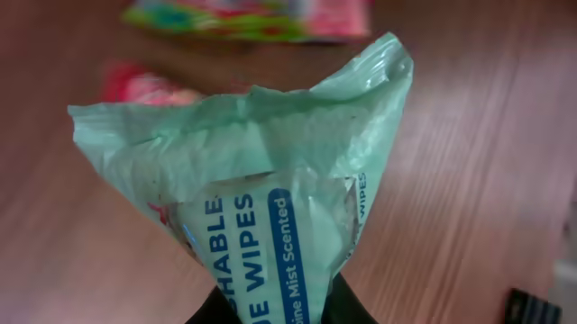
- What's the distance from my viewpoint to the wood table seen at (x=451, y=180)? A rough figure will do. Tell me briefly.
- Maybe 0.33 m.
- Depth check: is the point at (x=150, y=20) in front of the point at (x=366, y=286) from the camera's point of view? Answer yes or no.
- Yes
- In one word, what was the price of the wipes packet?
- Unknown
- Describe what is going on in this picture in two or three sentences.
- A pale green plastic packet of wipes is held close to the camera, with dark gripper tips just visible at the bottom edge. Behind it is a brown, wood-like surface with blurry, brightly coloured pink and green items near the top. A black object sits in the lower right corner.
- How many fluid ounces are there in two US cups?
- There are 16 US fluid ounces in two US cups.
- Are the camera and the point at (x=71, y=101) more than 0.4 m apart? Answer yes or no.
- No
